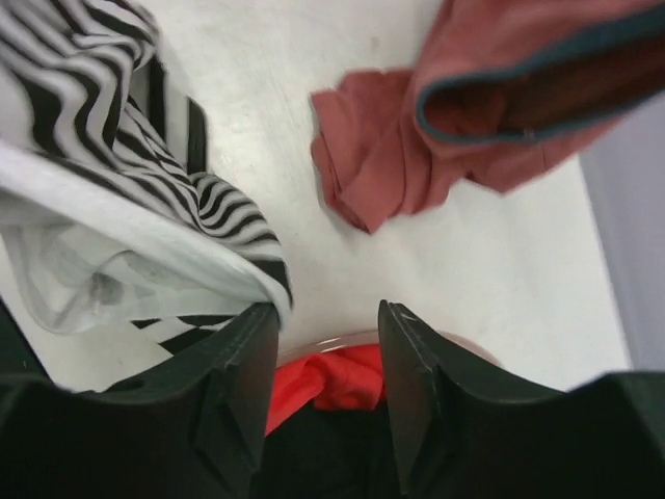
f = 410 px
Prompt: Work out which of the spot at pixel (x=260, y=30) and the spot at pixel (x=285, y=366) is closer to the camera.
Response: the spot at pixel (x=285, y=366)

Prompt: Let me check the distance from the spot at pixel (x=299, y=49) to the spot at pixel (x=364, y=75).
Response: 7.4 centimetres

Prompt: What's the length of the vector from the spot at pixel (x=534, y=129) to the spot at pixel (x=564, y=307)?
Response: 41.9 centimetres

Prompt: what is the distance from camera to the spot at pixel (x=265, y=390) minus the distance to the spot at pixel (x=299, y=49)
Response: -30.5 centimetres

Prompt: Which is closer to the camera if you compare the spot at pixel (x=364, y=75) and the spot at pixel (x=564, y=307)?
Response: the spot at pixel (x=364, y=75)

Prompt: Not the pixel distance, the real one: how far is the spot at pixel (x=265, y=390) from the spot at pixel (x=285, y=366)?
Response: 22.2 centimetres

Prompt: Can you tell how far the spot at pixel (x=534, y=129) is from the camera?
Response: 28.1 centimetres

